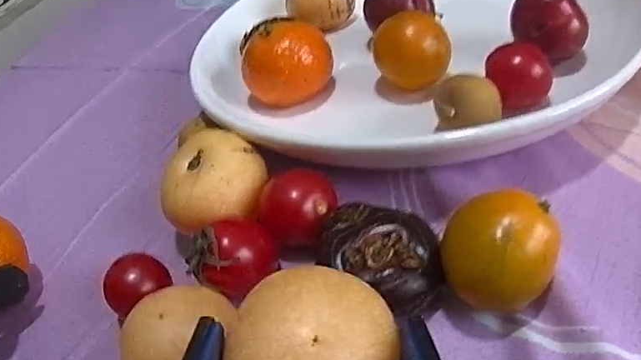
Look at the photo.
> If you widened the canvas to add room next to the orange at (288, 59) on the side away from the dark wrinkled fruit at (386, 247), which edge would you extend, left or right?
Left
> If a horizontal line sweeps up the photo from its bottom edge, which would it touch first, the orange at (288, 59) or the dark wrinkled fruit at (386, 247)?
The dark wrinkled fruit
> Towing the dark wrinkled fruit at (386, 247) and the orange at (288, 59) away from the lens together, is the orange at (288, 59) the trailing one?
No
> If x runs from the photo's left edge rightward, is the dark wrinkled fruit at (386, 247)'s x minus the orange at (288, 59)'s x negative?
No
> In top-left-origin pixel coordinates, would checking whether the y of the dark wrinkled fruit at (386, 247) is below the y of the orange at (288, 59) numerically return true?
No
